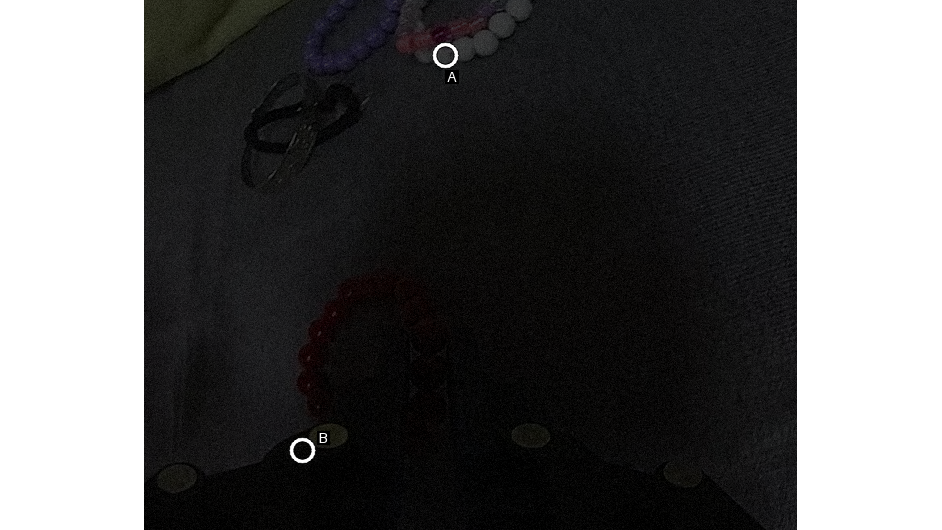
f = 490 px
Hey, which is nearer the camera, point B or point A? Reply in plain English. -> Point B, by the look of it.
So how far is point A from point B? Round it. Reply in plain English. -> I get 15 cm.
